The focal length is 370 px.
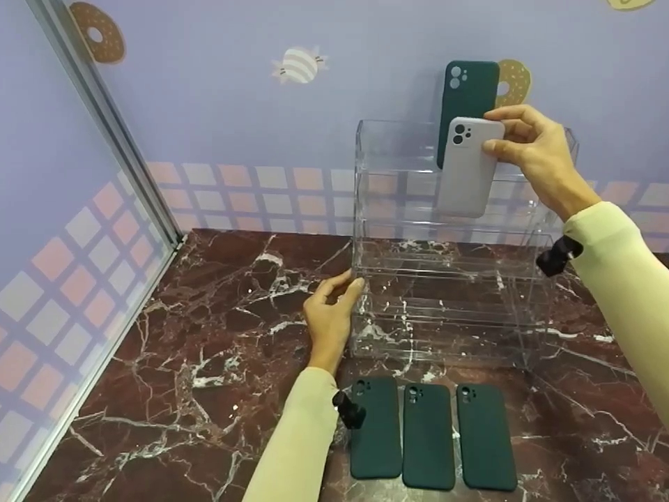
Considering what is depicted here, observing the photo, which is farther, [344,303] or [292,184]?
[292,184]

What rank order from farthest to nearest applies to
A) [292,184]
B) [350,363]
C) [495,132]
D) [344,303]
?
[292,184]
[350,363]
[344,303]
[495,132]

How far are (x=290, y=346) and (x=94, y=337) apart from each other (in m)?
0.383

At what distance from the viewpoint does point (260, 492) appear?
1.274 feet

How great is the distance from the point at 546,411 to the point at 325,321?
14.96 inches

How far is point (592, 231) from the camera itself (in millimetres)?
371

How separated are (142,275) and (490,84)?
79.0 centimetres

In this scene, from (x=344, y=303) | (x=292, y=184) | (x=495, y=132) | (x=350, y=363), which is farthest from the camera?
(x=292, y=184)

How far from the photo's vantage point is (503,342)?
63.5 centimetres

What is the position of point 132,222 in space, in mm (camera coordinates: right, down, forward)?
(-421, -59, 818)

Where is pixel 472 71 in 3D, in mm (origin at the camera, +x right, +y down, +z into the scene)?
(191, -248, 493)

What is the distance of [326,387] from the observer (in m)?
0.481

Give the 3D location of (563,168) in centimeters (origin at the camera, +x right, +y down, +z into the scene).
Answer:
(27.2, -9.8, 41.0)

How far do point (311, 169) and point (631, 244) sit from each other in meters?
0.563

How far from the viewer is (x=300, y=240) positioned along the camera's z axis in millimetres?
863

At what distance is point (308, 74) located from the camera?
2.061 ft

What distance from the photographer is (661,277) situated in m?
0.328

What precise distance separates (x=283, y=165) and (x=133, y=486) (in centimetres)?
57.9

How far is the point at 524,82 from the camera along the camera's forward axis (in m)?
0.572

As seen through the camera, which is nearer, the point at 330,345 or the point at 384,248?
the point at 330,345

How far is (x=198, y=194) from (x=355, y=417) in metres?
0.603

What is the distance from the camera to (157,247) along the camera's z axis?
35.47 inches

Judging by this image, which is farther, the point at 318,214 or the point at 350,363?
the point at 318,214
